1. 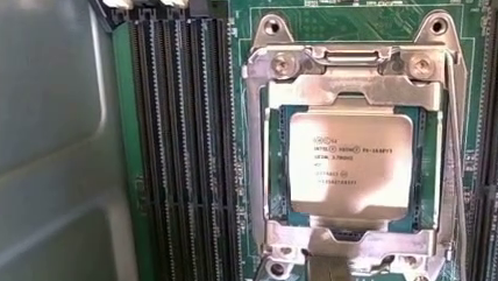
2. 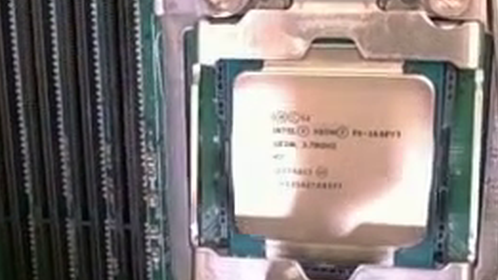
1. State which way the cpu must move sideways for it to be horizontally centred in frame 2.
Left
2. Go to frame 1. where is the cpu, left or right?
Right
